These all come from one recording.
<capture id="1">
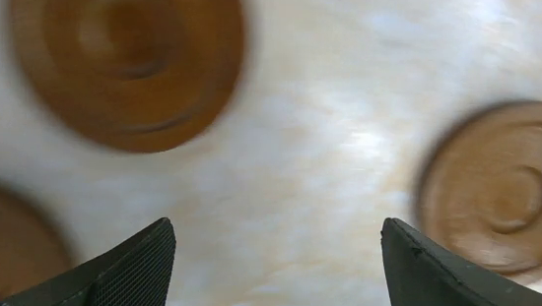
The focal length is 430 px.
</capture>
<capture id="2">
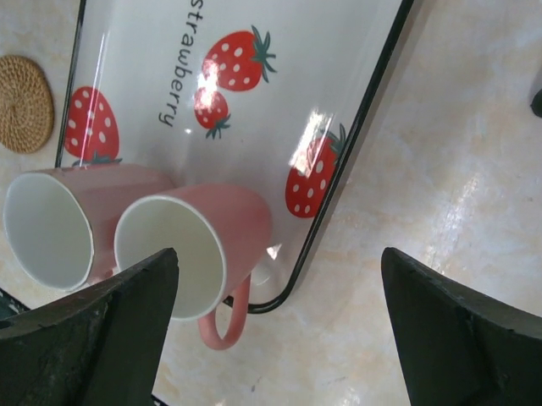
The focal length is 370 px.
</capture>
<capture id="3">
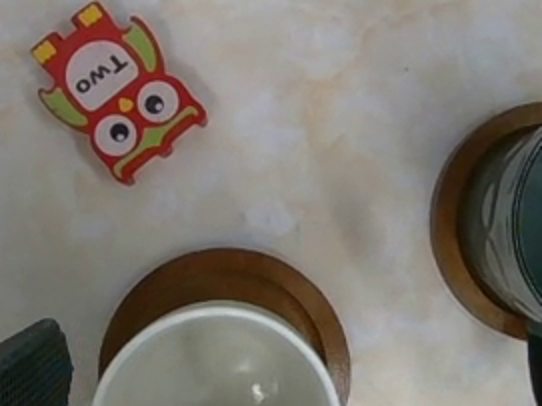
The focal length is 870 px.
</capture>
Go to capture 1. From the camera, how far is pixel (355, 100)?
Roughly 216 mm

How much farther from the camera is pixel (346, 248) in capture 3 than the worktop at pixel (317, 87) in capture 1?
178 mm

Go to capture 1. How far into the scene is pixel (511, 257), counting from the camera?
Roughly 237 mm

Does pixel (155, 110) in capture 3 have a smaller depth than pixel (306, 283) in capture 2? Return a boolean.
False

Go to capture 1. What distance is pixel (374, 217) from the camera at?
Roughly 233 mm

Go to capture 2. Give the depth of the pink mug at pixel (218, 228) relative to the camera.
Roughly 216 mm

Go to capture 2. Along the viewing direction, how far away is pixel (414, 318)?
Roughly 110 mm

